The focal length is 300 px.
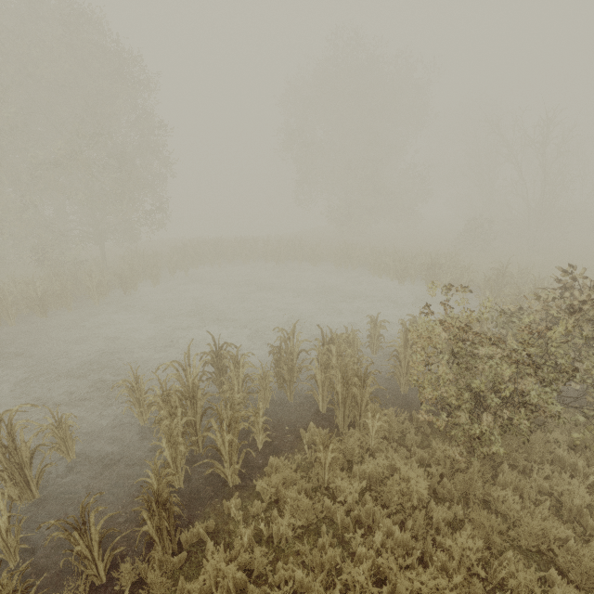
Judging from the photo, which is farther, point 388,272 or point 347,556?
point 388,272

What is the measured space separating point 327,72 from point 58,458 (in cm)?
3157

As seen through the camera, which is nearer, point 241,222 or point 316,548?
point 316,548

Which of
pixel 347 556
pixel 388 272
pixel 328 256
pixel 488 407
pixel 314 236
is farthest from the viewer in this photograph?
pixel 314 236

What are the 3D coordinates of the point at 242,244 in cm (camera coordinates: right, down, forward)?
(-431, -416, 2358)

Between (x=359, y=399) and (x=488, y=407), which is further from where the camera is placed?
(x=359, y=399)

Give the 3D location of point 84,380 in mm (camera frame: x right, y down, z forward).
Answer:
(-6415, 2513, 8984)

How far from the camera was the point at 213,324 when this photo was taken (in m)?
12.8

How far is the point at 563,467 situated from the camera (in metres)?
5.72

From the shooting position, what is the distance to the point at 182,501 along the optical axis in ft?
17.3

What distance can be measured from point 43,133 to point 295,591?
996 inches

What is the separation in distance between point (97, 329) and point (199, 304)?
4409 millimetres

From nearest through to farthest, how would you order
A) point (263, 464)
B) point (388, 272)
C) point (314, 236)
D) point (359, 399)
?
point (263, 464)
point (359, 399)
point (388, 272)
point (314, 236)

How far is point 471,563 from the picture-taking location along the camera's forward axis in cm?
418

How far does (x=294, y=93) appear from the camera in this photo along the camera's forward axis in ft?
99.4

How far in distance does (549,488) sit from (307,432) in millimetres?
4472

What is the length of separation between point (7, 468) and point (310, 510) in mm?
5089

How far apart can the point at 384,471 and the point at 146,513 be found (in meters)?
3.69

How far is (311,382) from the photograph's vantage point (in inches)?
337

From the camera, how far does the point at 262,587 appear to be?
12.8 feet

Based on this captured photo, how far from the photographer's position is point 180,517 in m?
5.00
